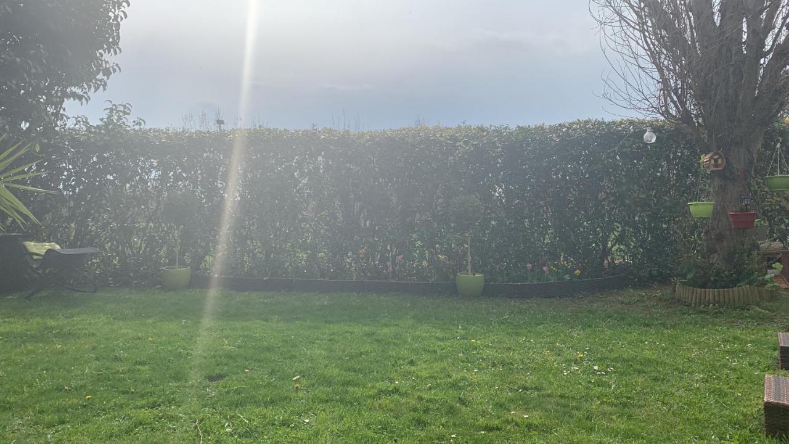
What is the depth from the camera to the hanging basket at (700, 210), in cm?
645.7
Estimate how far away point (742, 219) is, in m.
6.41
